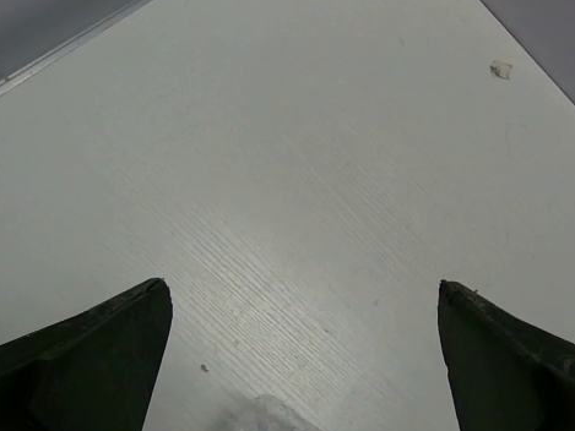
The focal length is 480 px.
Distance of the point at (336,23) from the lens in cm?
47.5 cm
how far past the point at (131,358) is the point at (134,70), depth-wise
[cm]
28.7 cm
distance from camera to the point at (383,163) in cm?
44.7 cm
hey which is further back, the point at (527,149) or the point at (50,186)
The point at (527,149)
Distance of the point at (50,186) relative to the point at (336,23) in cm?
29.8 cm
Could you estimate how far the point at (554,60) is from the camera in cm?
52.4 cm
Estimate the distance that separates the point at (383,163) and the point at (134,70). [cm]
22.9 cm
